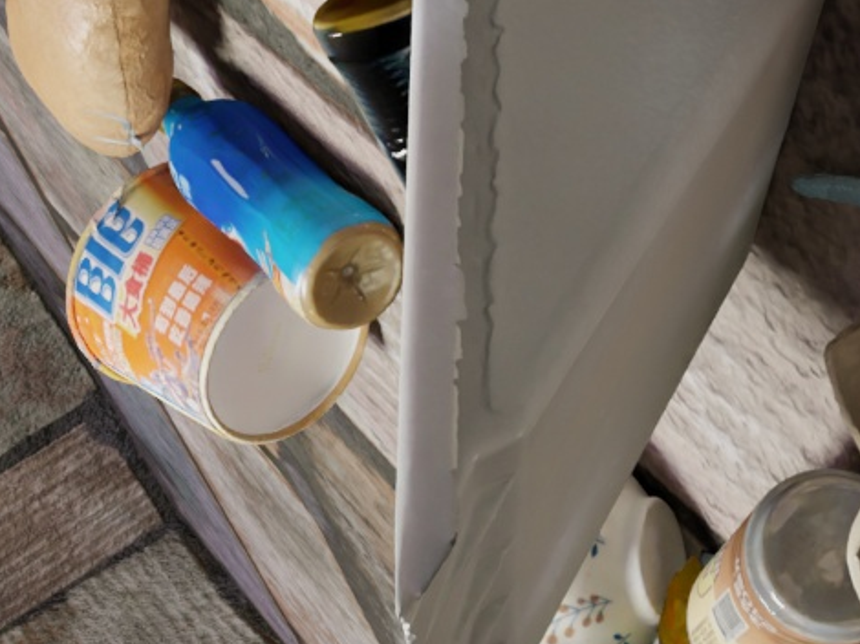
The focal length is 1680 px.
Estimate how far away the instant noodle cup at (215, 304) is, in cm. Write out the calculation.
Edge pixels: (88, 225), (321, 416)
Physical size ≈ 17.6 cm
Apparent size = sqrt((321 - 88)^2 + (416 - 225)^2) = 301 px
Distance = focal length * physical size / apparent size = 1680 * 17.6 / 301 = 98.2 cm
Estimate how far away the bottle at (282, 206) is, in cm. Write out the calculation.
Edge pixels: (174, 89), (390, 305)
Physical size ≈ 16.2 cm
Apparent size = sqrt((390 - 174)^2 + (305 - 89)^2) = 305 px
Distance = focal length * physical size / apparent size = 1680 * 16.2 / 305 = 89.2 cm
